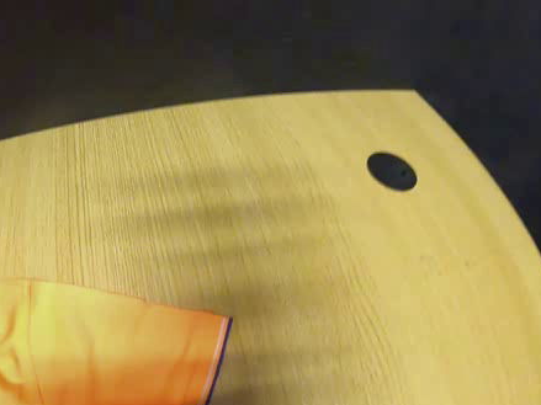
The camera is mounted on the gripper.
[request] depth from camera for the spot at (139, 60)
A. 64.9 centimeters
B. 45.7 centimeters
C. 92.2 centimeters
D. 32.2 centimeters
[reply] D
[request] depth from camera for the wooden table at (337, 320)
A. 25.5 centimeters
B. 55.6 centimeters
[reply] A
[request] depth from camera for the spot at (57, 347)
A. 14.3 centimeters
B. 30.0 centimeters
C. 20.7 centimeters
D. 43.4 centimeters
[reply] C
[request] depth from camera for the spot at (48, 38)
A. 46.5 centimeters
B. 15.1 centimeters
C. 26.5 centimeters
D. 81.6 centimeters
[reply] C
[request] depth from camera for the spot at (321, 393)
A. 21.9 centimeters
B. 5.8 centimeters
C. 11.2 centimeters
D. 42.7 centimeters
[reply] A
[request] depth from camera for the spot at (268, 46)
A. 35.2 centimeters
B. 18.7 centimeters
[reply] A
